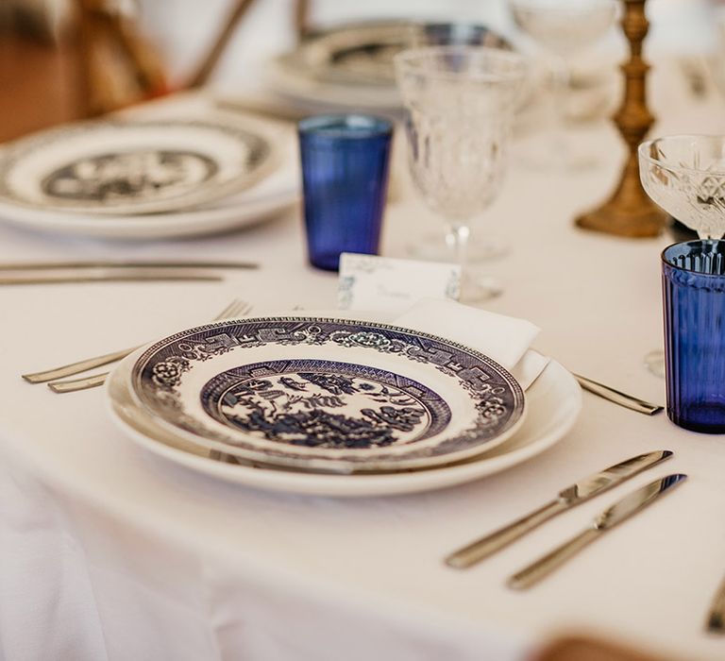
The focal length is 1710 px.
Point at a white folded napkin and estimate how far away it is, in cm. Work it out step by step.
Pixel: (480, 334)
Edges: (413, 306), (547, 361)
Apparent size = sqrt((547 - 413)**2 + (361 - 306)**2) = 145 px
Real size ~ 9.8 cm
Distance from the camera = focal length * real size / apparent size = 1710 * 9.8 / 145 = 115.6 cm
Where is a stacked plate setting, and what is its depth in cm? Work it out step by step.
Pixel: (334, 406)
Edges: (108, 391), (572, 417)
Apparent size = sqrt((572 - 108)**2 + (417 - 391)**2) = 465 px
Real size ~ 28.8 cm
Distance from the camera = focal length * real size / apparent size = 1710 * 28.8 / 465 = 105.9 cm
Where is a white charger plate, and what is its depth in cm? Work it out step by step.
Pixel: (216, 466)
Edges: (137, 444), (564, 436)
Apparent size = sqrt((564 - 137)**2 + (444 - 436)**2) = 427 px
Real size ~ 25.3 cm
Distance from the camera = focal length * real size / apparent size = 1710 * 25.3 / 427 = 101.3 cm
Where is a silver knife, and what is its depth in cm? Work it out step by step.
Pixel: (555, 508)
Edges: (449, 565), (666, 449)
Apparent size = sqrt((666 - 449)**2 + (565 - 449)**2) = 246 px
Real size ~ 14.4 cm
Distance from the camera = focal length * real size / apparent size = 1710 * 14.4 / 246 = 100.1 cm
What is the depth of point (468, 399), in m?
1.07
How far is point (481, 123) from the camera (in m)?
1.33
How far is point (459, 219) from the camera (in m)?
1.38
